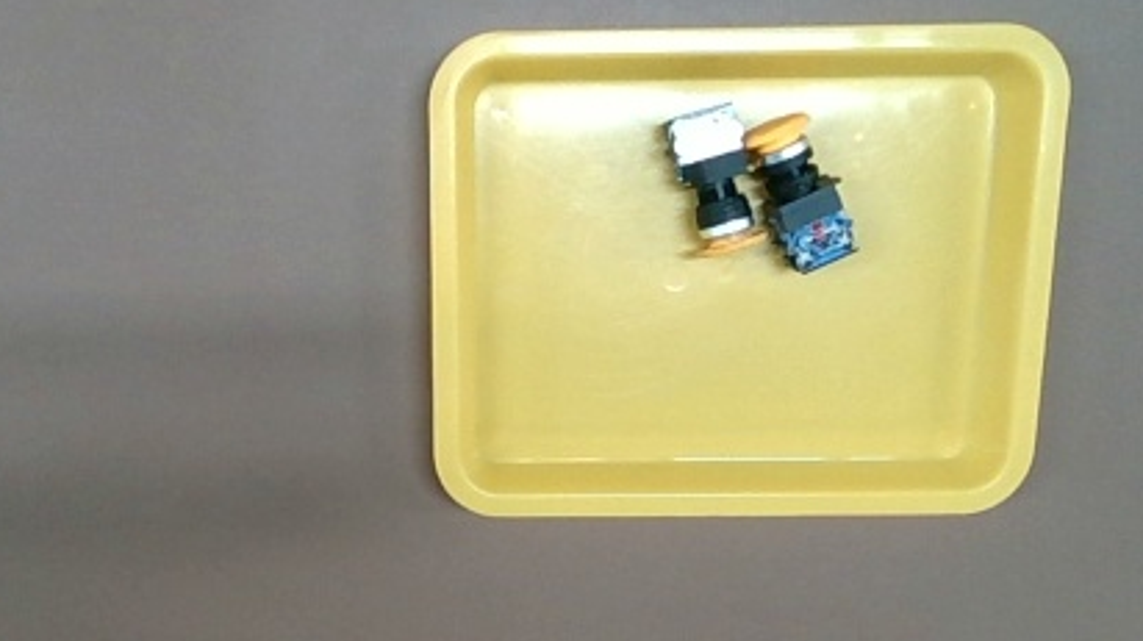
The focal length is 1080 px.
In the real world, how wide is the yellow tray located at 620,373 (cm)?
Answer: Roughly 33.0 centimetres.
